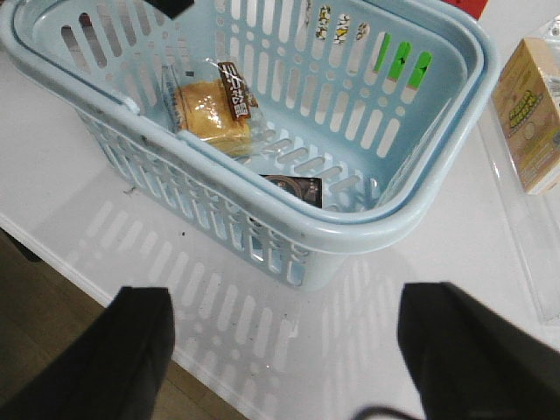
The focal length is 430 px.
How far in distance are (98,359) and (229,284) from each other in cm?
31.9

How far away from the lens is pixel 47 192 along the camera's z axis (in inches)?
17.04

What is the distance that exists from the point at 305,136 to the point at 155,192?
0.581 ft

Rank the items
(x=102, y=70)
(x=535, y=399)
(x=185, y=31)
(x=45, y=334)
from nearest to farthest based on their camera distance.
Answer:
(x=535, y=399) → (x=102, y=70) → (x=185, y=31) → (x=45, y=334)

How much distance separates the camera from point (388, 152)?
434mm

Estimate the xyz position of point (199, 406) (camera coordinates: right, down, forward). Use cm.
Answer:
(-19.6, 52.4, 110.1)

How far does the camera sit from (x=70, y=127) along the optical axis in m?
0.48

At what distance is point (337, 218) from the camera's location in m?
0.23

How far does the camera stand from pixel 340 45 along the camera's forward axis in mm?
387

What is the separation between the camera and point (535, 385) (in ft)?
0.22

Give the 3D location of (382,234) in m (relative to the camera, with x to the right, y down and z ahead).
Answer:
(0.056, 0.018, 0.227)

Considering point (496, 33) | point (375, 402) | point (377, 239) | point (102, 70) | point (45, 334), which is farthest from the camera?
point (45, 334)

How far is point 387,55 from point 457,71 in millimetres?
63

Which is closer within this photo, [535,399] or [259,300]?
[535,399]

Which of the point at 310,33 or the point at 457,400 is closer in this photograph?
the point at 457,400

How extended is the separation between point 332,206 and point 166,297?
0.35 m

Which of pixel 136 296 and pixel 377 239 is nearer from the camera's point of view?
pixel 136 296

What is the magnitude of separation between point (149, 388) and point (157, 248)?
0.33 metres

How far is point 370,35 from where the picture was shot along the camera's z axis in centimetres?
36.3

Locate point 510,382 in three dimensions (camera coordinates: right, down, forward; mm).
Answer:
(40, 31, 74)

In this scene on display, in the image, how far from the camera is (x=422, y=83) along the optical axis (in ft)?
1.19

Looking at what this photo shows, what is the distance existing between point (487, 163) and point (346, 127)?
17.8 cm

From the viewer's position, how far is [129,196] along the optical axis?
437 mm
